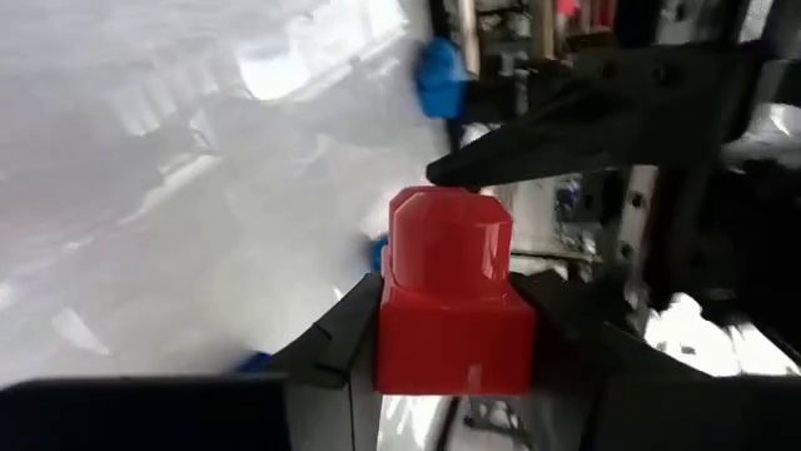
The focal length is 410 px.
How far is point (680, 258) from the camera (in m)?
0.14
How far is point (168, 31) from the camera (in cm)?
17.1
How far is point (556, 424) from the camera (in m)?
0.07
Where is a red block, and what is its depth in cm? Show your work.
Position in the image: (457, 320)
Opposite edges: (453, 394), (464, 190)
Apparent span = sqrt((464 - 453)**2 + (394 - 190)**2) = 204 px
Physical span ~ 4.2 cm
Depth = focal length * physical span / apparent span = 410 * 4.2 / 204 = 8.4 cm
